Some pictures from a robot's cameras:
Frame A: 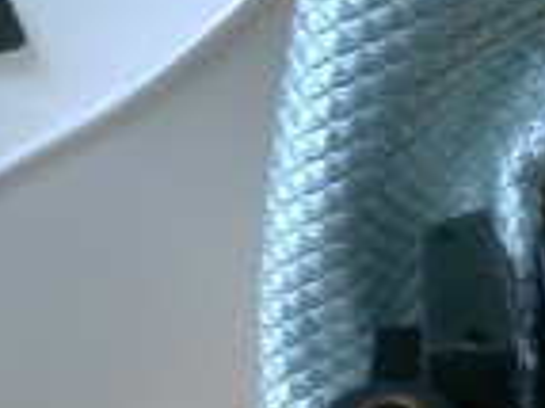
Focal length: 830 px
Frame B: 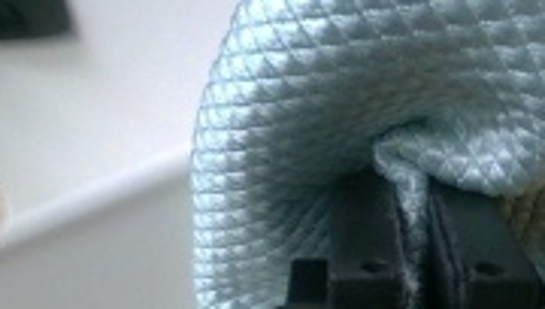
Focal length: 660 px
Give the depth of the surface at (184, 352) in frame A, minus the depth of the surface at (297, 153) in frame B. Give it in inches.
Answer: 5.2
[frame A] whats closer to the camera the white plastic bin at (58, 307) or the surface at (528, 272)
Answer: surface at (528, 272)
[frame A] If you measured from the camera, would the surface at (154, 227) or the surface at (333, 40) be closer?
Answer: surface at (333, 40)
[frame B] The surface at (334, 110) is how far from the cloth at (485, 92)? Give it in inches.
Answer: 0.8
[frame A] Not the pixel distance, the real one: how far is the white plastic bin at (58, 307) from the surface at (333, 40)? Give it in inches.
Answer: 5.6
